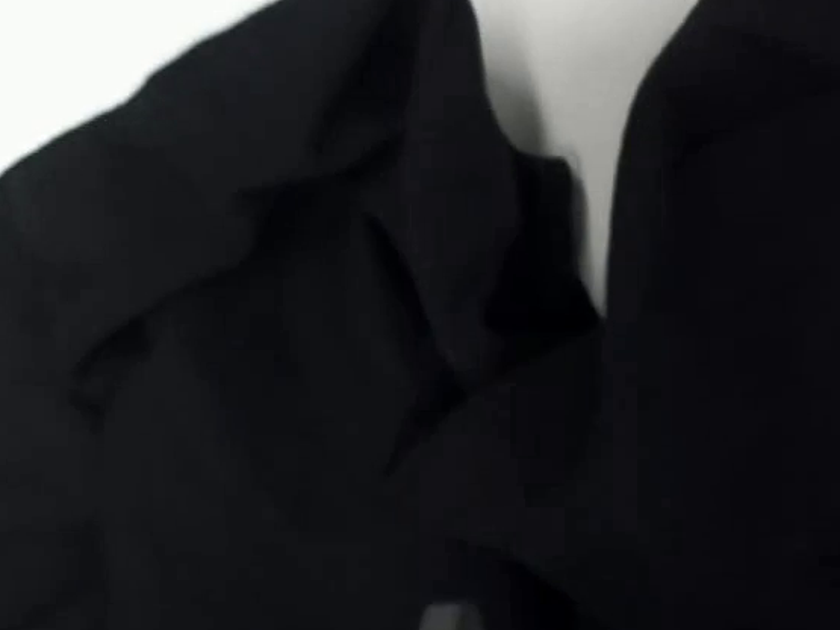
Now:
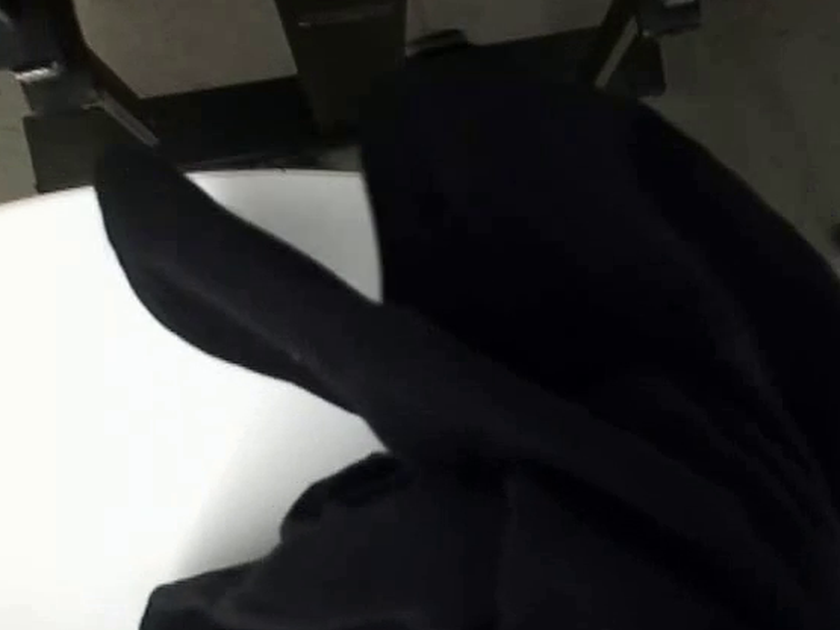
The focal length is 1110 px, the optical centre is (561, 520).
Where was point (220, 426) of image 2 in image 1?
out of view
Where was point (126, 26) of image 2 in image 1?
out of view
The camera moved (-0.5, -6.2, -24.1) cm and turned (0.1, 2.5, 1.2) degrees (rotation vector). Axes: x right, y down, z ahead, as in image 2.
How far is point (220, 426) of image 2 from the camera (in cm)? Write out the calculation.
In image 1: out of view, so can't triangulate
Depth ≈ 46.6 cm
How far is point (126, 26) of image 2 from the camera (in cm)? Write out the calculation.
In image 1: out of view, so can't triangulate
Depth ≈ 111.0 cm
